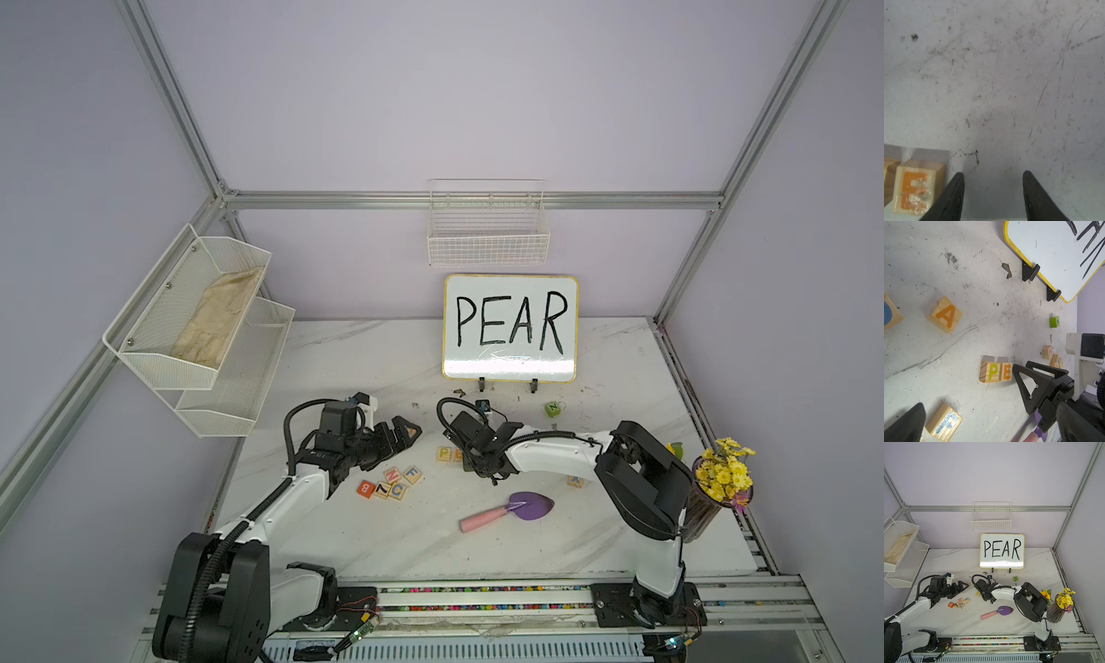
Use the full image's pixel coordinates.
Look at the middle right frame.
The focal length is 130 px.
What do the fingertips have to move, sideways, up/down and forward/back, to reach the block @ x=946, y=315? -> 5.4 centimetres to the left, 3.9 centimetres up and 8.4 centimetres forward.
